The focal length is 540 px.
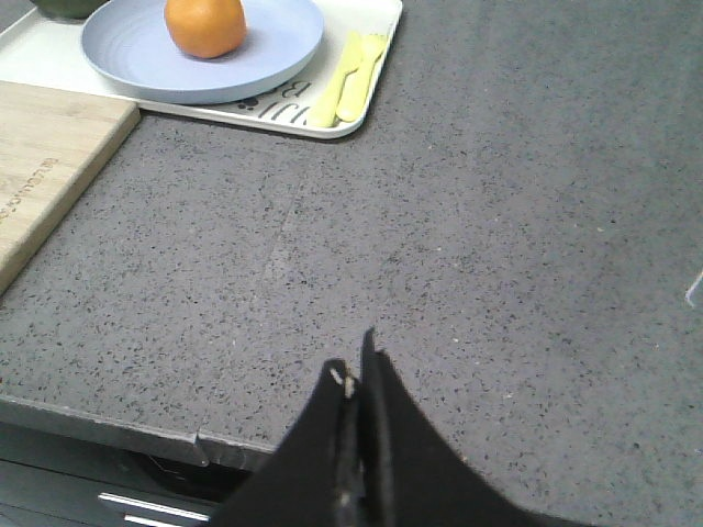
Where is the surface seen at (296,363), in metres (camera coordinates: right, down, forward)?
(-0.031, 0.067, 0.318)

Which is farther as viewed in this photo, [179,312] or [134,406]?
[179,312]

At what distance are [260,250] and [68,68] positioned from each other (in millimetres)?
310

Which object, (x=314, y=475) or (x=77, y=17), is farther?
(x=77, y=17)

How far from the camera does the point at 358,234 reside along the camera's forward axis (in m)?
0.39

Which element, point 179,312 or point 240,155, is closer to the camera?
point 179,312

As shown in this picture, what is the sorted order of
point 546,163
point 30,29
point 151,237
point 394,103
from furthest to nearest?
1. point 30,29
2. point 394,103
3. point 546,163
4. point 151,237

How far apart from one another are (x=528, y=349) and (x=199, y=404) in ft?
0.64

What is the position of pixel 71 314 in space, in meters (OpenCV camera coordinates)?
(-0.174, 0.040, 0.343)

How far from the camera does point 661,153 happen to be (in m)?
0.45

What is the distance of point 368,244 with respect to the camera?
1.247 feet

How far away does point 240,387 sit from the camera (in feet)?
1.01

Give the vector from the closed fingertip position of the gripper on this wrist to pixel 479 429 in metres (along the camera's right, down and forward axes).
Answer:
(0.068, 0.065, 0.179)

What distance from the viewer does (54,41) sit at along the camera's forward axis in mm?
556

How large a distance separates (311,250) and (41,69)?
35.2 cm

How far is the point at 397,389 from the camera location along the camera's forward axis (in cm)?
9.7

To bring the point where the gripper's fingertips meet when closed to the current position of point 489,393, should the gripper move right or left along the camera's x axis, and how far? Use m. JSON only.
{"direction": "right", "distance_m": 0.077}

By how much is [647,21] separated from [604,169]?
27.7 cm

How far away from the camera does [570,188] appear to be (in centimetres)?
42.3

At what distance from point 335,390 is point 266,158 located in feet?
1.19

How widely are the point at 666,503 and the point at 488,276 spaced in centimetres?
15.7

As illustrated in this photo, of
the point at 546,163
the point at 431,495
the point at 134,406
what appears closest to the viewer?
the point at 431,495

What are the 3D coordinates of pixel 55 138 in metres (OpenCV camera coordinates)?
(-0.234, -0.090, 0.437)

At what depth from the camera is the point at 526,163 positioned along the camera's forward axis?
17.41 inches

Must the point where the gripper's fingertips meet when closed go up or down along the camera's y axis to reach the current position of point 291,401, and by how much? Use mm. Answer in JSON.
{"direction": "down", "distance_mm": 52}

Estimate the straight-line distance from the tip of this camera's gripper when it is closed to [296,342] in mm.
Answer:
216

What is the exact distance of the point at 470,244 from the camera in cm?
38.3
